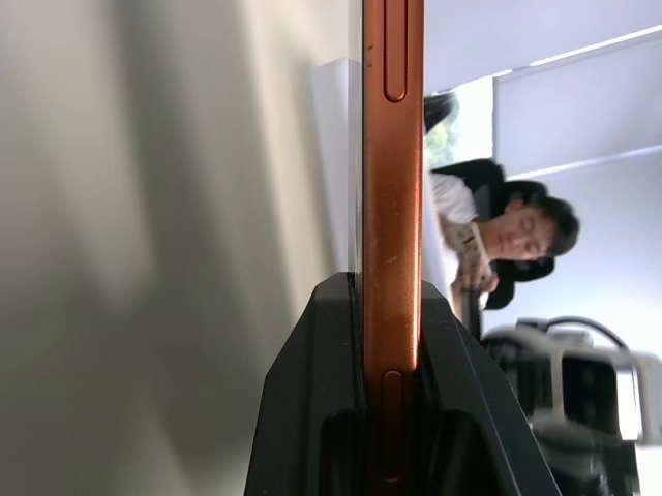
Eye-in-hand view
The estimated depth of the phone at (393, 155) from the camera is 0.063 metres.
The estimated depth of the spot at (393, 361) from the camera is 0.063 metres.
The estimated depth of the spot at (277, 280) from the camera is 0.151 metres.
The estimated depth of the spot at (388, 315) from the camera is 0.063 metres.
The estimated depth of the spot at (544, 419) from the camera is 0.237 metres.
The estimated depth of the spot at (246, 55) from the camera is 0.156 metres.
